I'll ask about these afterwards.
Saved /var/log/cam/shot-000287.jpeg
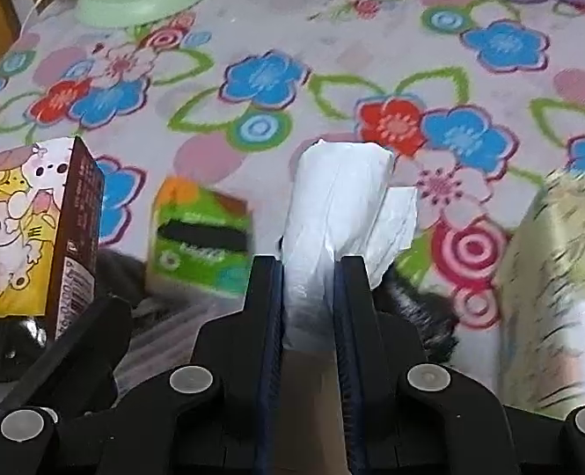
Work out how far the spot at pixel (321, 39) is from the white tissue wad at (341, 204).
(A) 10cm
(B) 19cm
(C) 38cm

C

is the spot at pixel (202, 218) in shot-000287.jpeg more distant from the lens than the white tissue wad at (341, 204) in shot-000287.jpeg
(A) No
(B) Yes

B

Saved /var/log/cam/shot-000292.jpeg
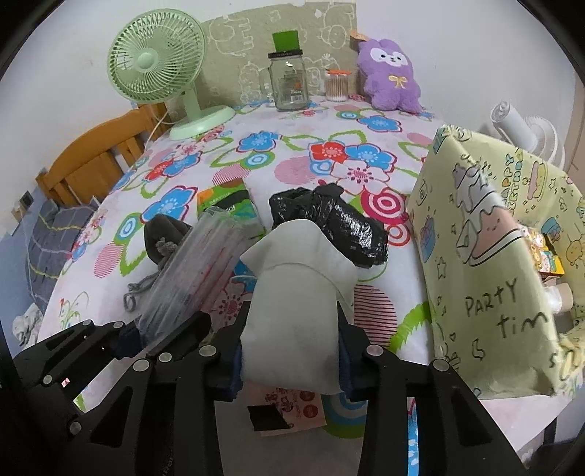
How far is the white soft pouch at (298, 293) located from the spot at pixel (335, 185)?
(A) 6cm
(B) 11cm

B

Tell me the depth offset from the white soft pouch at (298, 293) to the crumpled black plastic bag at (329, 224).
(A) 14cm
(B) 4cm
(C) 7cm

C

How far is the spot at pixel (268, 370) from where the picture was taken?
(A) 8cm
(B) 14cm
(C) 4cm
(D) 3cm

A

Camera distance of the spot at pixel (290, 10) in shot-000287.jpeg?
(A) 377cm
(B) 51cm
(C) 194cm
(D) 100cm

B

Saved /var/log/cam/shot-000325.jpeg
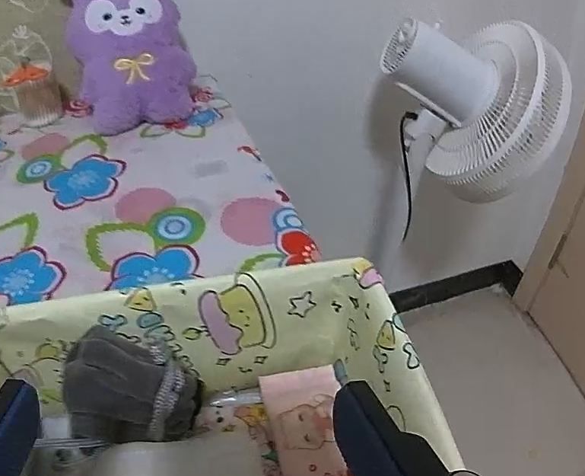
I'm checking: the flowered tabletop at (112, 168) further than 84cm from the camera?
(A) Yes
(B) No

B

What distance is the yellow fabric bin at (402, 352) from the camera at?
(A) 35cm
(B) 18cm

B

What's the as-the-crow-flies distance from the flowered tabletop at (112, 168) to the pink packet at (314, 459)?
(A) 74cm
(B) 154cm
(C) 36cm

C

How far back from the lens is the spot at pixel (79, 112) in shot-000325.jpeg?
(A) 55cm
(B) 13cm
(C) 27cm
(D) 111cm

A

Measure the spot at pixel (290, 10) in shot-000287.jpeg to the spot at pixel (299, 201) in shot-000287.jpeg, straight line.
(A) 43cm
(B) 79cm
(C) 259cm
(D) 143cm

A

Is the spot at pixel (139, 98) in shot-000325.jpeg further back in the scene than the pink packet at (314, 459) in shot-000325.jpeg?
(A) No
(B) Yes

B

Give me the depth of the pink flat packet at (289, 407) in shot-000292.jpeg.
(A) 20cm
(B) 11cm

B

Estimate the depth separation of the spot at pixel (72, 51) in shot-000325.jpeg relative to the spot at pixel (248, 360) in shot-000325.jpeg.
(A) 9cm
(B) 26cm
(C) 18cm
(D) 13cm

B

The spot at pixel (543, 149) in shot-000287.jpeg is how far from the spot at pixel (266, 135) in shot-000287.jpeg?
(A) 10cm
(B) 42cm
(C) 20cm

C

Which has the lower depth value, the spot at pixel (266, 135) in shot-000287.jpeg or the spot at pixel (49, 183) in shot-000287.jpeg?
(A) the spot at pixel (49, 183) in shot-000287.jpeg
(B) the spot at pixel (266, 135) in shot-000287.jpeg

A

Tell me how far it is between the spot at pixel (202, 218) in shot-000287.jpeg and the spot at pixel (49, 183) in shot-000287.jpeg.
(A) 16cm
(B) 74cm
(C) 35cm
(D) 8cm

A

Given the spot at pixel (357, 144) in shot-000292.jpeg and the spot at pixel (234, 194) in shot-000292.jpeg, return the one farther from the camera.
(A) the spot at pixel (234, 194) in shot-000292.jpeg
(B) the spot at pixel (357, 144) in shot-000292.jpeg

B

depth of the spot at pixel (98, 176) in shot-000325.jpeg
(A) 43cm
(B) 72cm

A

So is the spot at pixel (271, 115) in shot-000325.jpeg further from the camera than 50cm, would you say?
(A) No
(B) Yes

B

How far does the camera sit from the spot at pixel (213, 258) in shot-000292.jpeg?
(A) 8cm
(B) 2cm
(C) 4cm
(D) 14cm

D

